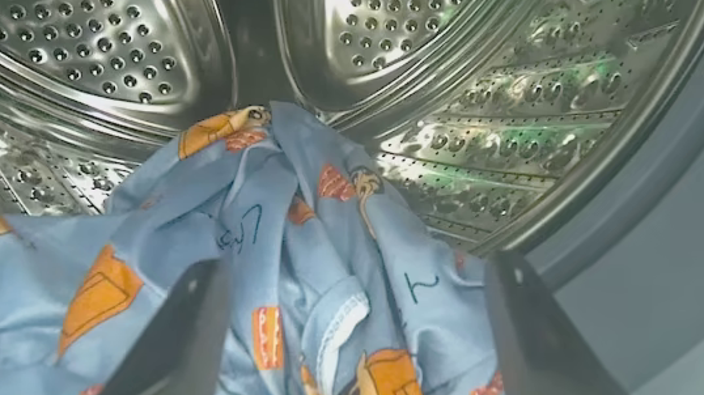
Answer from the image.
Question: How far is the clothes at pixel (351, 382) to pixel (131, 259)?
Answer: Approximately 69mm.

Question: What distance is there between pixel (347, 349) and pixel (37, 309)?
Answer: Approximately 82mm.

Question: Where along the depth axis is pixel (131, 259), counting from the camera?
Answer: Approximately 179mm.

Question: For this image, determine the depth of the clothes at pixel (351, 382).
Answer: Approximately 165mm.

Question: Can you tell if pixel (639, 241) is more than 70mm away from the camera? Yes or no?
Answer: Yes.

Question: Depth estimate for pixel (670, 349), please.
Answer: Approximately 162mm.

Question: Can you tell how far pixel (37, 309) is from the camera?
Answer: Approximately 170mm.

